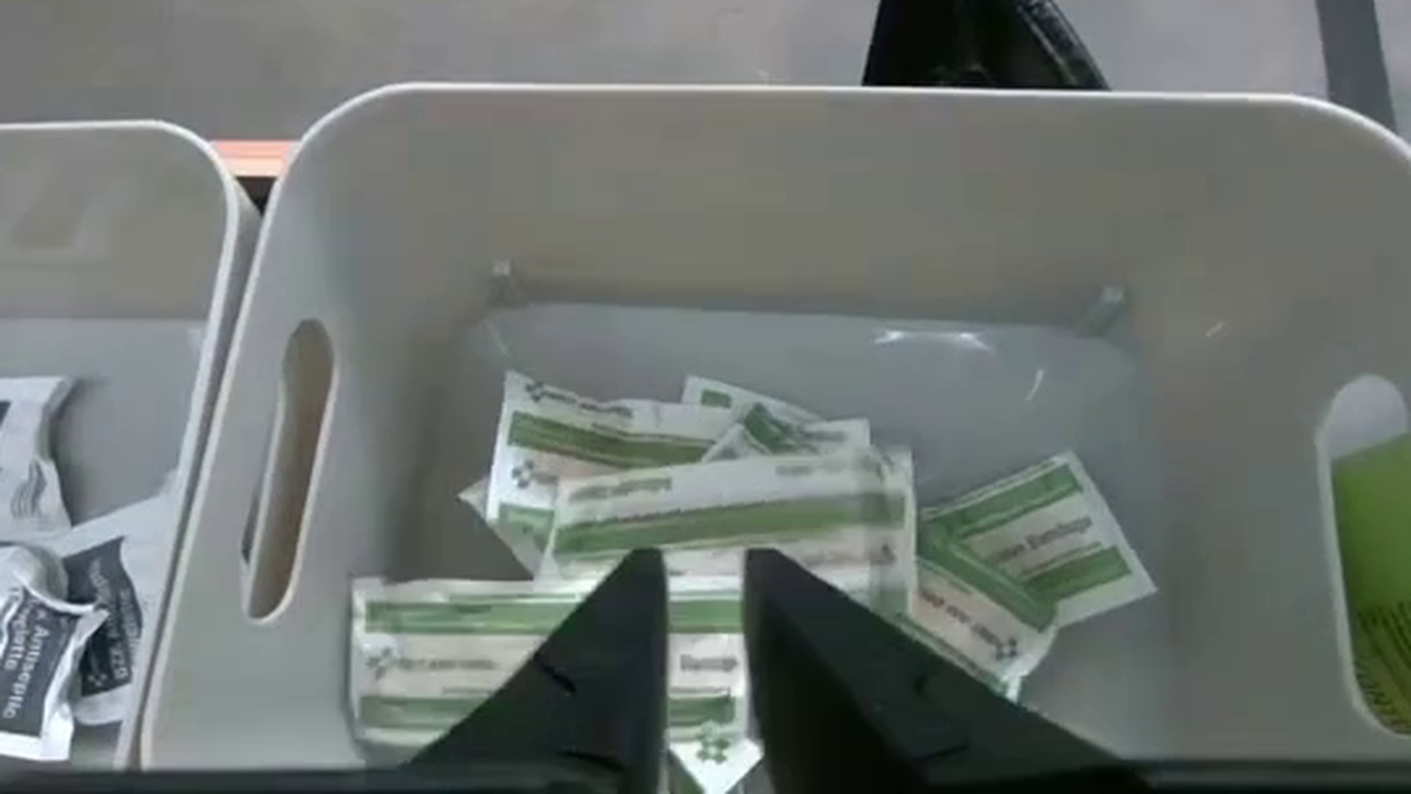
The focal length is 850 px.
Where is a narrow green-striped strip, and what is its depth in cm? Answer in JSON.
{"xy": [750, 524], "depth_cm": 18.8}
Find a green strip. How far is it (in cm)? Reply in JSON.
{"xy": [989, 513], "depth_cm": 19.3}
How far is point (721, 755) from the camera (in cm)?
16.8
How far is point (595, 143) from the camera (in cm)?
16.1
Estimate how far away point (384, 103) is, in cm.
15.4
